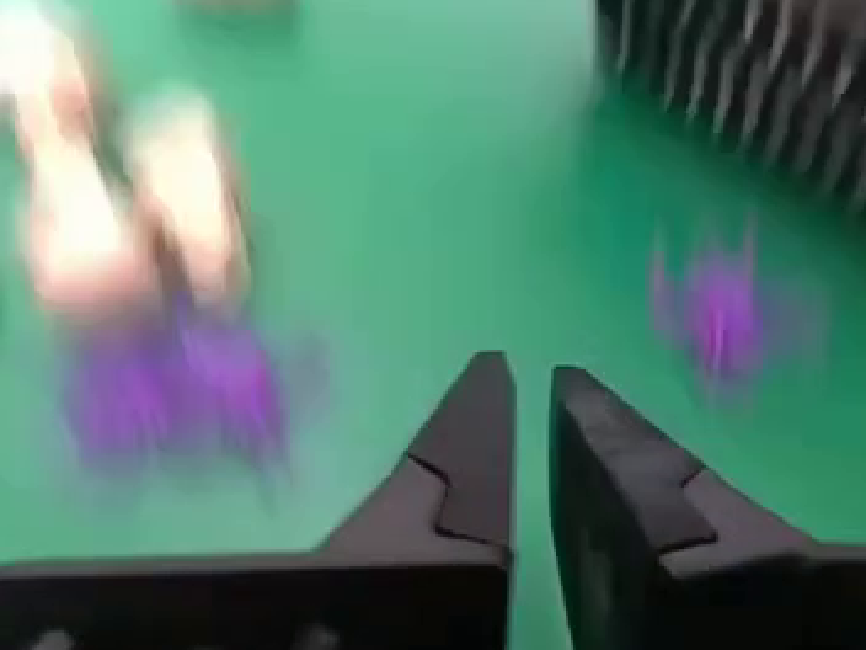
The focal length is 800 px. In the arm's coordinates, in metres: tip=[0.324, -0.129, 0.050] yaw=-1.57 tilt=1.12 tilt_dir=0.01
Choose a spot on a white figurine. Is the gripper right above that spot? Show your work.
White figurine: at (183, 171)
Where the gripper would land: (518, 521)
Error right in the picture: about -0.069 m
Error up in the picture: about 0.071 m
Picture right, in the arm's axes = (cos(yaw), sin(yaw)) = (cos(-1.57), sin(-1.57)) = (0.001, -1.000)
Picture up, in the arm's axes = (-sin(yaw), cos(yaw)) = (1.000, 0.001)
Move = error right * picture right + error up * picture up = -0.069 * (0.001, -1.000) + 0.071 * (1.000, 0.001) = (0.071, 0.069) m
Target = tip + move = (0.324, -0.129) + (0.071, 0.069) = (0.395, -0.060) m
Length of the move = sqrt(0.071^2 + 0.069^2) = 0.099 m
Lined up (within 0.02 m)? 0.099 >= 0.02, so no
